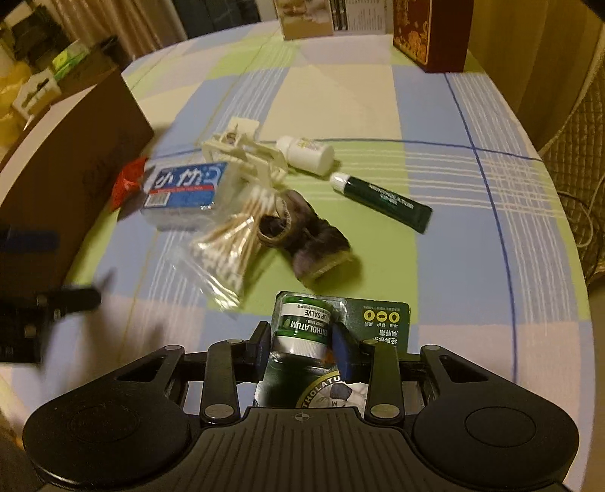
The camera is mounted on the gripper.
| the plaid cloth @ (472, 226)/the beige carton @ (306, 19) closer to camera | The plaid cloth. |
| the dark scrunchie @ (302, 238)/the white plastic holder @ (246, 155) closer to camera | The dark scrunchie. |
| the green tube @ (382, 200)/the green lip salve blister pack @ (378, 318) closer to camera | The green lip salve blister pack. |
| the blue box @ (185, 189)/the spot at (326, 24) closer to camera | The blue box @ (185, 189). |
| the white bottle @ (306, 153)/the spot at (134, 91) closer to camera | The white bottle @ (306, 153). |
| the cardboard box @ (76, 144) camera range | 21.6 centimeters. |
